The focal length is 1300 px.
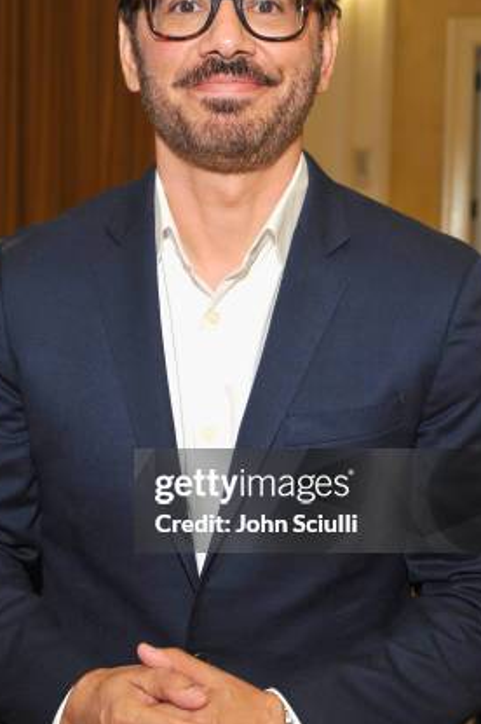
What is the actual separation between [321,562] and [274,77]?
1.46 ft

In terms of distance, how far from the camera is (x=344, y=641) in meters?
1.19

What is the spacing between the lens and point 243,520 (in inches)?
45.4

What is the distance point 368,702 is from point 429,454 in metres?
0.22

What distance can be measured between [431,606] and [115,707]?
29 centimetres

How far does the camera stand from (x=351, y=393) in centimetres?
118

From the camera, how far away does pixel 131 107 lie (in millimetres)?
7313

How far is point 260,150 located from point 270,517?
340 mm

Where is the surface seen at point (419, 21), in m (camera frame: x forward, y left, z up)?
(7.15, -0.99, 1.88)

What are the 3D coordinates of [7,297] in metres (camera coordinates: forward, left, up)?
(1.25, 0.22, 0.06)

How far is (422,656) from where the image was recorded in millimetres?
1133

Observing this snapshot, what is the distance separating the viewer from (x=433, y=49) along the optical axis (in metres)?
7.16

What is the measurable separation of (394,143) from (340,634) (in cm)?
630

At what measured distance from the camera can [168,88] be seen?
120cm

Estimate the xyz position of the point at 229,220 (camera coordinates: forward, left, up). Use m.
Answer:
(1.26, 0.01, 0.14)

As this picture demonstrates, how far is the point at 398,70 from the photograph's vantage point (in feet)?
23.7

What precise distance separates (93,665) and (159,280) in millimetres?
372

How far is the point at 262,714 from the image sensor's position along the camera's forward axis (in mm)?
1100
